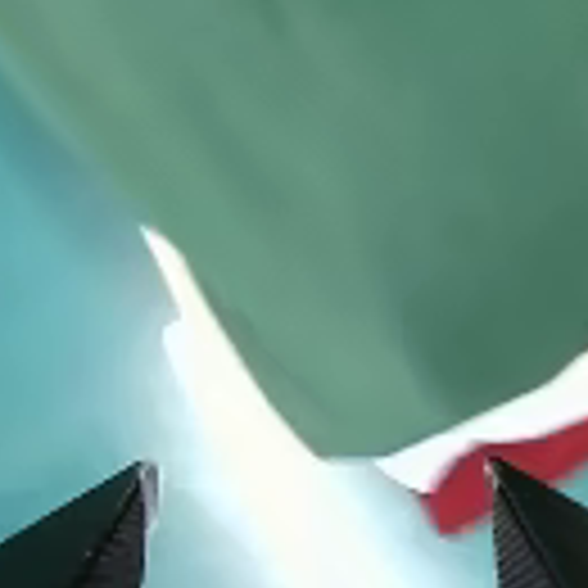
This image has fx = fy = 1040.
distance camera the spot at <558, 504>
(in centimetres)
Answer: 14.3
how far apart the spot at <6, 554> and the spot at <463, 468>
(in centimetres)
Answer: 21.4
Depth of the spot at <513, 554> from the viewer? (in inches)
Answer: 5.8
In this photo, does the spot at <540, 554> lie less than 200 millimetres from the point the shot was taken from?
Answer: Yes.
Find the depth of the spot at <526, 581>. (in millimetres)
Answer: 142
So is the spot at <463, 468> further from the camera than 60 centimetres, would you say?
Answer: No.
